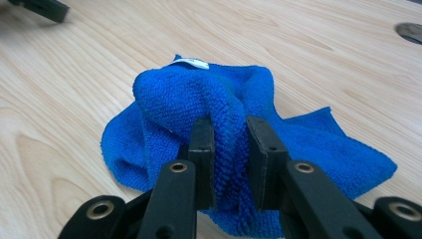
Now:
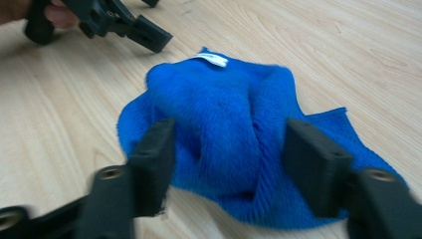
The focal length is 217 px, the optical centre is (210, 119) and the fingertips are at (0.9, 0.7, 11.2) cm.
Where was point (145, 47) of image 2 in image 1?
[44, 16]
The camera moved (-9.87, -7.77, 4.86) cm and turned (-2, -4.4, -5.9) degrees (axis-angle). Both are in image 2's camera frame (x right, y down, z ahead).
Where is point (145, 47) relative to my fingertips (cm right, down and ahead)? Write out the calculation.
Same point in image 1: (44, 16)
Lens distortion: small
Without the rotation = (44, 16) rotated by (2, 4.4, 5.9) degrees = (77, -3)
Shift in x = 77 − 145 = -68 px
Pixels from centre = 77 − 210 = -133 px
Depth = (focal length × move right − pixels from centre × move ahead) ÷ shift = (217 × (-9.87) − (-133) × 4.86) ÷ (-68) = (-2141.79 − (-646.38)) ÷ (-68) = -1495.41 ÷ (-68) = 22.0 cm
Right of the camera = (x − centre x) × depth ÷ focal length = (145 − 210) × 22.0 ÷ 217 = -6.6 cm
Down from the camera = (y − centre y) × depth ÷ focal length = (47 − 119) × 22.0 ÷ 217 = -7.3 cm
Offset = (right, down, depth) − fingertips = (-6.6, -7.3, 22.0) − (0.9, 0.7, 11.2) = (-7.5, -8.0, 10.8) cm
If I closed now, would that point be between the fingertips? no
